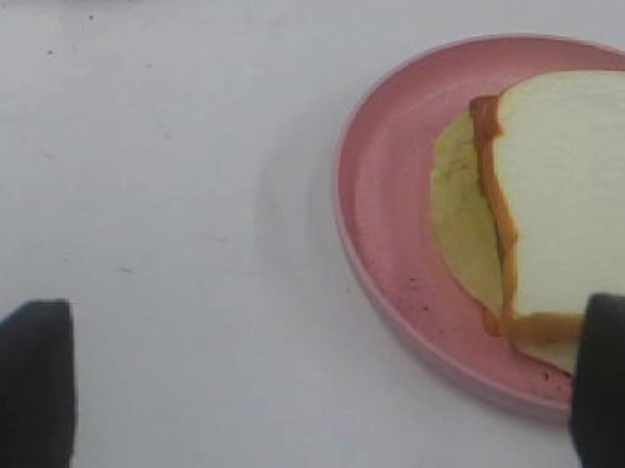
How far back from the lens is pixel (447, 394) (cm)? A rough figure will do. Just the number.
38
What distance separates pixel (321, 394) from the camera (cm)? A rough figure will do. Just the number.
38
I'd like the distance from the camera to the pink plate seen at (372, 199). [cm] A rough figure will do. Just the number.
43
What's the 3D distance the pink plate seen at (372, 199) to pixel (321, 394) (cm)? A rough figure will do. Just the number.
10
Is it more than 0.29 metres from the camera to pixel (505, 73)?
yes
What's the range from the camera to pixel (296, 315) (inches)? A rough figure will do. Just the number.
16
